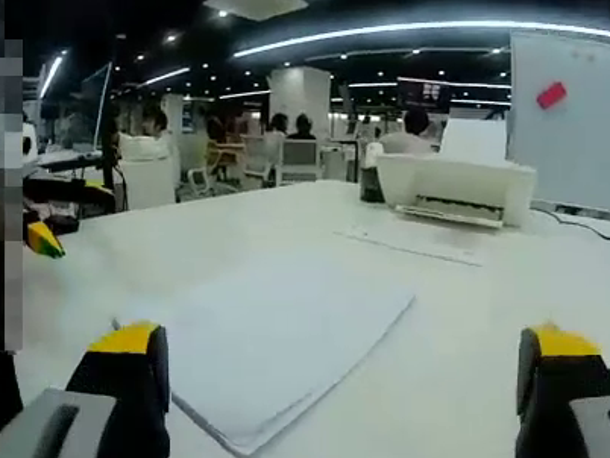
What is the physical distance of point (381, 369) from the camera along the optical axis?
0.25 meters

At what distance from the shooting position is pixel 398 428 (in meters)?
0.19

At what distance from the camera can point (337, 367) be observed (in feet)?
0.84

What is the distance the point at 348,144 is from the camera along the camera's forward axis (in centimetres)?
376.1

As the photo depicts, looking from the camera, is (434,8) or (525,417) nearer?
(525,417)

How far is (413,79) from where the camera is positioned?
110.76 inches

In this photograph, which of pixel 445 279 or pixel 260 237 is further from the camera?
pixel 260 237

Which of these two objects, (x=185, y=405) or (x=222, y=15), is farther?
(x=222, y=15)

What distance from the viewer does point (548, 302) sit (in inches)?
12.54

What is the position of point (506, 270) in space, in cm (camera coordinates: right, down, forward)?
(31.1, 7.5, 42.7)

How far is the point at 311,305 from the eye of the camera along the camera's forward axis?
363 mm

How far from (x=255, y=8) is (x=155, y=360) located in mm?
3936

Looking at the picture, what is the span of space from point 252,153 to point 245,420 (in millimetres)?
4111

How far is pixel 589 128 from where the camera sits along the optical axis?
691 millimetres

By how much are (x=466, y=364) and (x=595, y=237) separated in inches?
24.81

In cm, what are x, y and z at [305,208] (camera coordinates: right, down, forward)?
(0.2, -5.2, 81.9)

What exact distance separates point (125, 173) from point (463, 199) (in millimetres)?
2004

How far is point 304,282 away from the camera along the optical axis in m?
0.42

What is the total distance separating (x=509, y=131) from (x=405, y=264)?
29.62 inches

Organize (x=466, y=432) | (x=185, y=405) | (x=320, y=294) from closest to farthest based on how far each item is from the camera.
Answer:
1. (x=466, y=432)
2. (x=185, y=405)
3. (x=320, y=294)

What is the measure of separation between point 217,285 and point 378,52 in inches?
215.56

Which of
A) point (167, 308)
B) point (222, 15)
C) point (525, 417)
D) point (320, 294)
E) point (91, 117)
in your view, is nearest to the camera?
point (525, 417)

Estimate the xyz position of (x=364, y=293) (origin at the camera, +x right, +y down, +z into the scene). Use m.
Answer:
(0.073, 0.082, 0.389)
